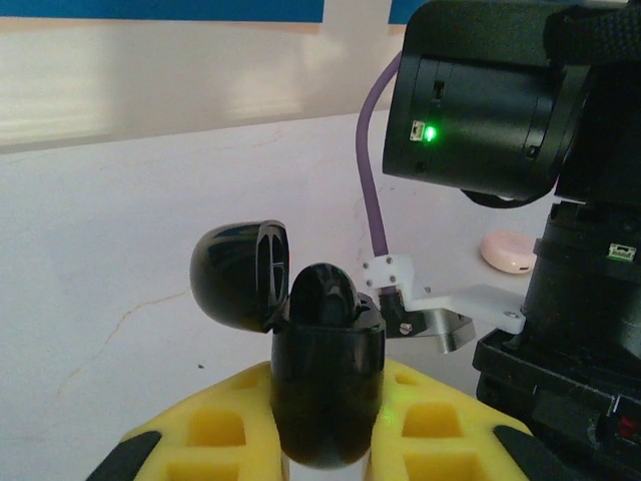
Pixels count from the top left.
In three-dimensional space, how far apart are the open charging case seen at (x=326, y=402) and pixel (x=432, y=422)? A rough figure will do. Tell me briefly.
Roughly 0.02 metres.
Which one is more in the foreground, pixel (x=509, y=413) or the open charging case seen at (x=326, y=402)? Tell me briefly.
It's the open charging case seen at (x=326, y=402).
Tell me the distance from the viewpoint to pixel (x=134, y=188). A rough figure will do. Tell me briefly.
Roughly 0.40 metres from the viewpoint.
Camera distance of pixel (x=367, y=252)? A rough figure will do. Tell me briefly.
It's 0.35 metres away.
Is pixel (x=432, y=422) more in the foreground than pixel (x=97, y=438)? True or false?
True.
